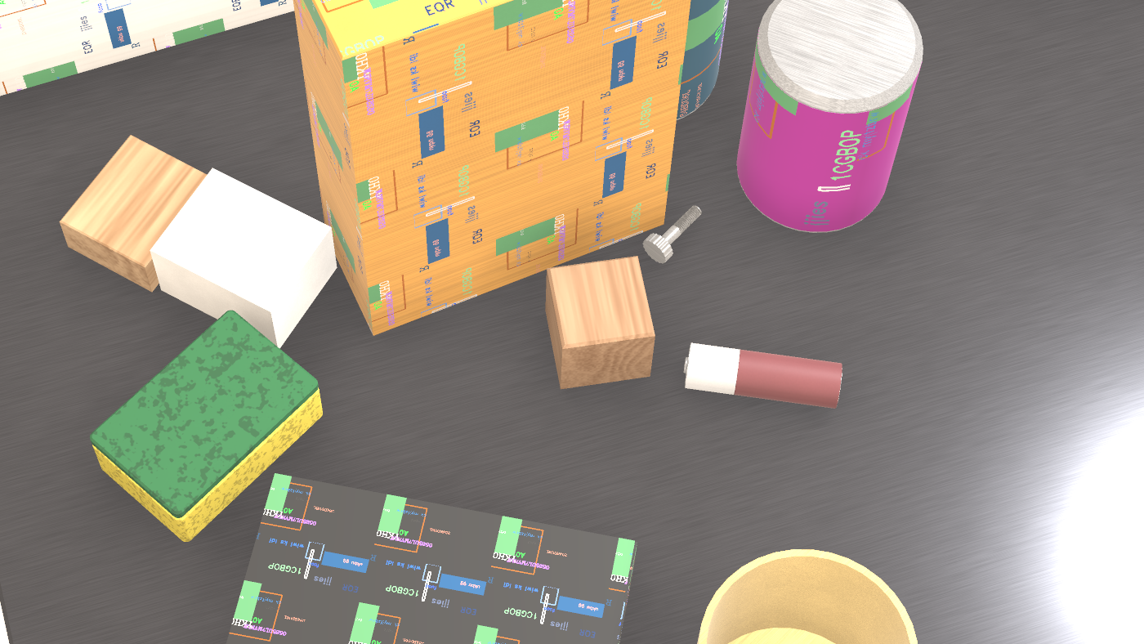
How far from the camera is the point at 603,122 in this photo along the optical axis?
3.091ft

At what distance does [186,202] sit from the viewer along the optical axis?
1002mm

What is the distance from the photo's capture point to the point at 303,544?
92.8 centimetres

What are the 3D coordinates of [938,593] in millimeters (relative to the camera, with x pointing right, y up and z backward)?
(162, -120, -958)

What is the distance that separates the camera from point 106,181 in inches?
40.21

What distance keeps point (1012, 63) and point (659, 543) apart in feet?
1.054

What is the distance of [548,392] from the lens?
1001mm

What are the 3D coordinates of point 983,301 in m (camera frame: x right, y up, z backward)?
(0.195, 0.010, -1.031)

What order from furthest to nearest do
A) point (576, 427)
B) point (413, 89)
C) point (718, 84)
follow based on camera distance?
point (718, 84), point (576, 427), point (413, 89)

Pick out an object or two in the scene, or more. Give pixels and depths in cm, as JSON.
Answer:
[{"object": "sponge", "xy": [207, 425], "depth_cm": 95.2}, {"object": "can", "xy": [826, 109], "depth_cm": 95.3}]

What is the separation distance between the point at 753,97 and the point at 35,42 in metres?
0.348

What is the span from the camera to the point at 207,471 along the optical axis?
0.941 meters

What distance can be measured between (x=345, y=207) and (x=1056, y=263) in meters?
0.345

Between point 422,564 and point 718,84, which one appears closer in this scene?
point 422,564

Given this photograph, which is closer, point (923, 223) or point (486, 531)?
point (486, 531)

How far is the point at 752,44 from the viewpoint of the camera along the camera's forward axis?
3.607 ft

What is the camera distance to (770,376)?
0.986 meters

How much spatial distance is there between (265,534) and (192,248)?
0.144m
